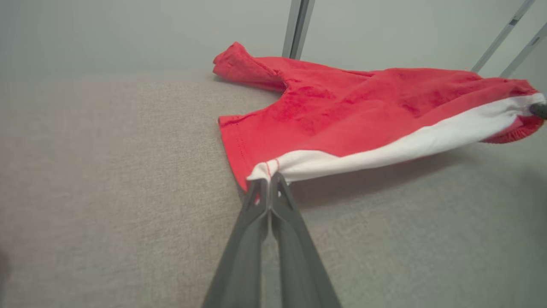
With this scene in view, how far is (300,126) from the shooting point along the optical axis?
221 mm

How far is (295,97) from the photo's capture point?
9.60 inches

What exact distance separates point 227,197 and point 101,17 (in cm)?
54.3

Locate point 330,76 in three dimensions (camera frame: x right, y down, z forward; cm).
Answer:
(7.2, -11.3, 27.3)

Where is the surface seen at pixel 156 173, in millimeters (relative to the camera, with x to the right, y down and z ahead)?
(-94, 8, 165)

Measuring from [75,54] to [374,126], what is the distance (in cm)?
63.8

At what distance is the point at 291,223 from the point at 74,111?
258mm

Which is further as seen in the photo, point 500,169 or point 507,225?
point 500,169

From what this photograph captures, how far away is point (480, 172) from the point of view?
0.793 ft

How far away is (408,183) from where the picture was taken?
0.204 m

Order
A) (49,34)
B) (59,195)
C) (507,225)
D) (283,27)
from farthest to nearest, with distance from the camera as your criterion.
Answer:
1. (283,27)
2. (49,34)
3. (507,225)
4. (59,195)

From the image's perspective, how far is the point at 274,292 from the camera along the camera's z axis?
0.120m

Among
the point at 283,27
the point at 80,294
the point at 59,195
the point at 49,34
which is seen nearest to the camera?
the point at 80,294

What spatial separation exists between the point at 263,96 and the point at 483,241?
273 millimetres

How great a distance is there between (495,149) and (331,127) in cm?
26.9

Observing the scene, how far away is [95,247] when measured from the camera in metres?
0.124

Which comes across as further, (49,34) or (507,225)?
(49,34)

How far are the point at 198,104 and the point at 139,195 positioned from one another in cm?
12.9

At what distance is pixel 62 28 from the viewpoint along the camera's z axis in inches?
16.06

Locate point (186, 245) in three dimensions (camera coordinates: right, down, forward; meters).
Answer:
(-0.057, 0.053, 0.134)

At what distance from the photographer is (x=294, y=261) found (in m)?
0.063

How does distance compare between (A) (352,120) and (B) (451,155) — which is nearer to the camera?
(A) (352,120)

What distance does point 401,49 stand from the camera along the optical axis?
772mm
